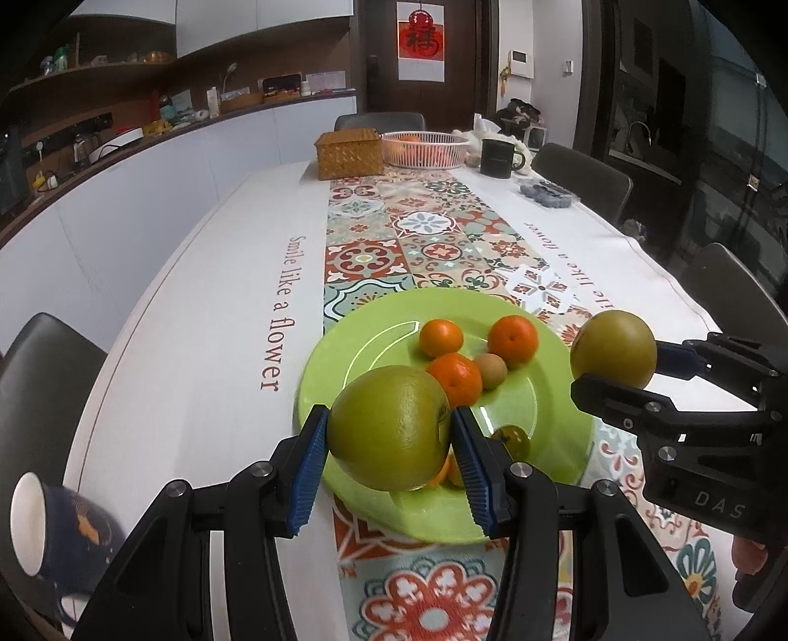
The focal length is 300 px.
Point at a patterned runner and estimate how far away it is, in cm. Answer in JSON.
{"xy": [423, 236], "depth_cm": 41.7}
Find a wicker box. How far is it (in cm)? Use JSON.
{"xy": [349, 153], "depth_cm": 61.4}
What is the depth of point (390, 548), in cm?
15.1
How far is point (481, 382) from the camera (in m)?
0.20
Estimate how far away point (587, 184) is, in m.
0.58
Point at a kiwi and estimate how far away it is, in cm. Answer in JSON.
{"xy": [491, 370], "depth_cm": 21.4}
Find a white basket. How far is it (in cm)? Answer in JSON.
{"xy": [424, 147], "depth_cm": 64.8}
